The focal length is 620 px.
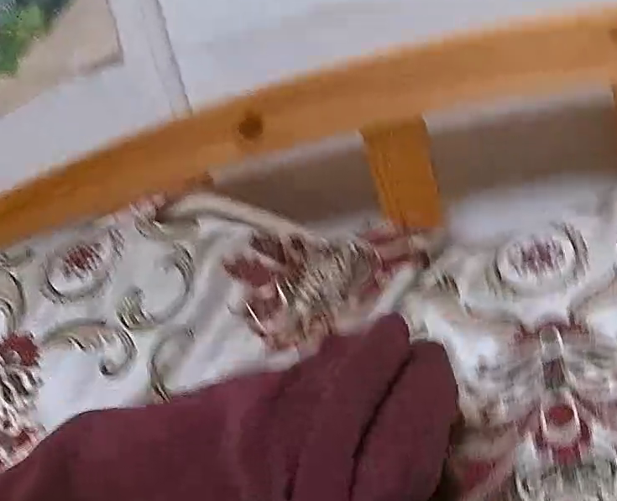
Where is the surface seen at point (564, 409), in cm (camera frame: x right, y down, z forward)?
(9.7, 5.7, 21.4)

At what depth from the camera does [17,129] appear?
625 millimetres

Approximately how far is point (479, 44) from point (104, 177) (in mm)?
331

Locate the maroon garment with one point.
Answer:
(349,425)

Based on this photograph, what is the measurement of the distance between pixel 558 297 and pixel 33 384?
323 mm

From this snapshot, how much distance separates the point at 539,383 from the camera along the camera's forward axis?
23.3cm

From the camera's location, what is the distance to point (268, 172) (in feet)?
1.640

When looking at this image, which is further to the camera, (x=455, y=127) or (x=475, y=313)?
(x=455, y=127)

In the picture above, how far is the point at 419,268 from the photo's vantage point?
385mm

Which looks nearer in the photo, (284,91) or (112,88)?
(284,91)

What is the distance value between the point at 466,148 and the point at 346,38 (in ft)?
0.460

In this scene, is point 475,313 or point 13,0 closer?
point 475,313

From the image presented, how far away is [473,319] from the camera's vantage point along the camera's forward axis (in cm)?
31.3

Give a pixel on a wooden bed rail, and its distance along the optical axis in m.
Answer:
(390,72), 0.430 m

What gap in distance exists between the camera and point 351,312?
38.0 cm

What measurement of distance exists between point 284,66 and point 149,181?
0.151 m

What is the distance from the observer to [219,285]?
0.439 metres

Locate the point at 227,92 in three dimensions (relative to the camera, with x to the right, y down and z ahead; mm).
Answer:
(-71, -143, 545)

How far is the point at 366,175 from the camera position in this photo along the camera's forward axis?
47.5 centimetres
